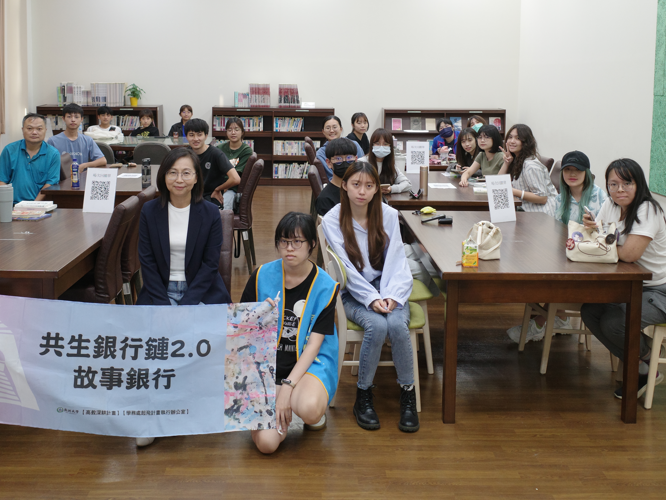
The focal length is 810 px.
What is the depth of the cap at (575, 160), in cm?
471.9
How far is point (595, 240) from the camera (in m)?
4.048
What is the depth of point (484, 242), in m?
4.176
